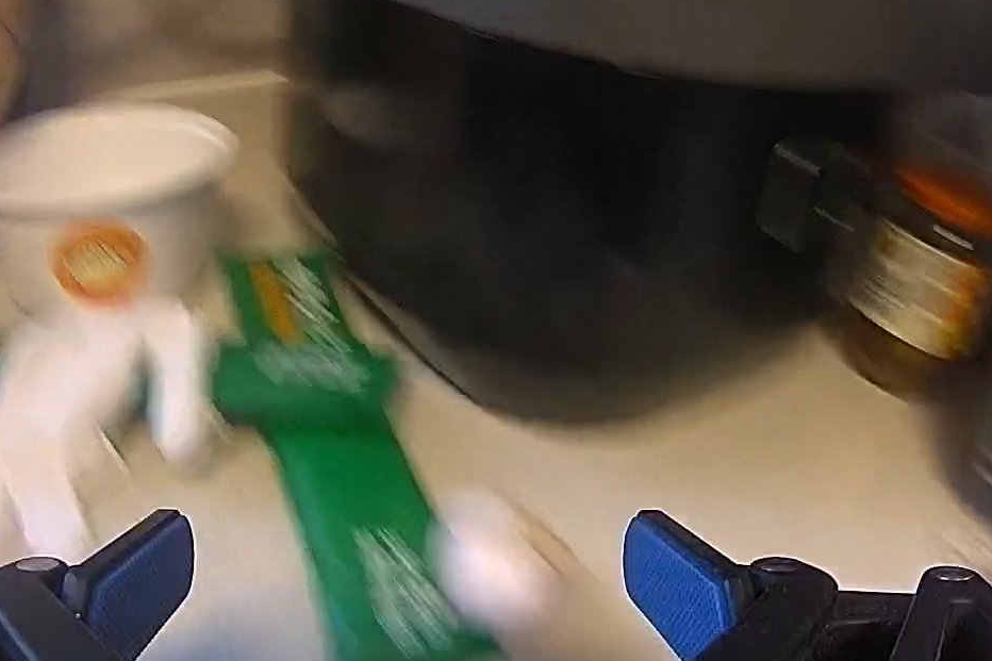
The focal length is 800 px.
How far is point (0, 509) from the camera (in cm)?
27.2
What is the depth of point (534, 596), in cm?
23.1
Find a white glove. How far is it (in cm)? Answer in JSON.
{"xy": [73, 409], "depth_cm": 28.2}
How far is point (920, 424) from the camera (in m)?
0.355
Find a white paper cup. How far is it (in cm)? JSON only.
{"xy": [99, 208], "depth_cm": 32.5}
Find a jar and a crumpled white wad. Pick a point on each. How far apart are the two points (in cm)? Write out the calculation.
Jar: pixel (919, 273), depth ~ 34.5 cm
Crumpled white wad: pixel (489, 563), depth ~ 23.5 cm
Gap across the image ~ 25.8 cm
Depth gap = 34.5 - 23.5 = 11.0 cm
Distance = sqrt(gap across the image**2 + depth gap**2) = sqrt(25.8**2 + 11.0**2) = 28.0 cm
